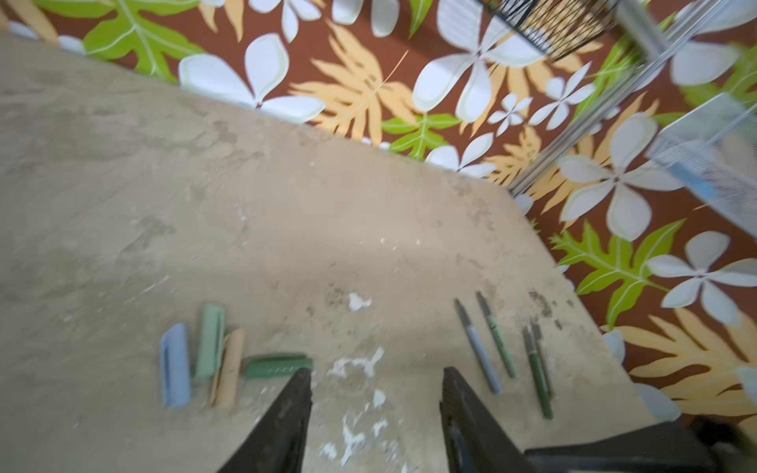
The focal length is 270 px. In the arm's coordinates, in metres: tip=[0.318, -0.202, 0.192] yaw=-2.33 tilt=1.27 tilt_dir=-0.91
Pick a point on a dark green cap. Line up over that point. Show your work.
Dark green cap: at (279, 365)
Spot straight below the gripper: (271, 454)
Offset right in the image: about -0.011 m, after correcting for the viewing angle (in raw pixels, the point is right of the landing spot)
Offset up in the image: about 0.057 m
Image right, in the arm's axes = (cos(yaw), sin(yaw)) = (cos(-2.33), sin(-2.33)) = (-0.688, -0.725)
Image up, in the arm's axes = (-sin(yaw), cos(yaw)) = (0.725, -0.688)
Move = offset right * image right + offset up * image up = -0.011 * (-0.688, -0.725) + 0.057 * (0.725, -0.688) = (0.049, -0.031) m
New position = tip + move = (0.318, -0.202) + (0.049, -0.031) = (0.367, -0.233) m
Length of the move = sqrt(0.049^2 + (-0.031)^2) = 0.058 m
Lined up already (within 0.02 m)? 0.058 >= 0.02, so no
